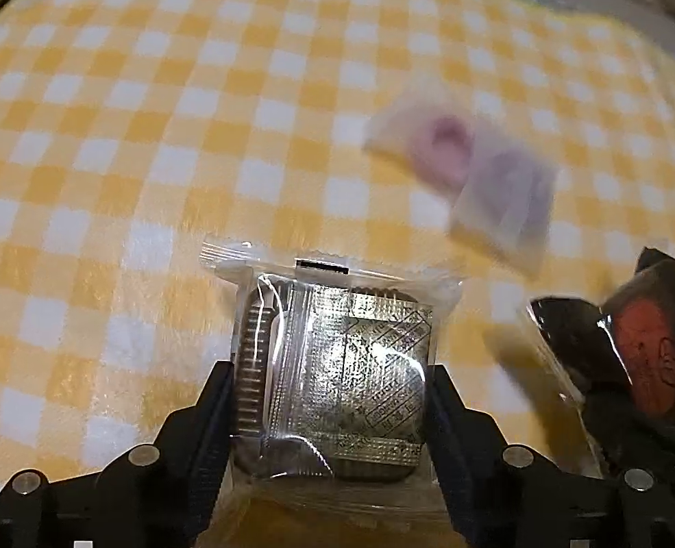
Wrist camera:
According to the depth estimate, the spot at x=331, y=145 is 16.0 centimetres from the camera.
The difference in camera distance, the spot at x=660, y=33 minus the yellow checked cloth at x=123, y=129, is 12.9 centimetres.
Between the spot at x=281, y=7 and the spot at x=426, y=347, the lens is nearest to the spot at x=426, y=347.
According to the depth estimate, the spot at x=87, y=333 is 13.0 centimetres from the camera.
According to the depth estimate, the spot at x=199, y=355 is 13.2 centimetres from the camera.
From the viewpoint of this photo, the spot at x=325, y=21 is 19.0 centimetres away.
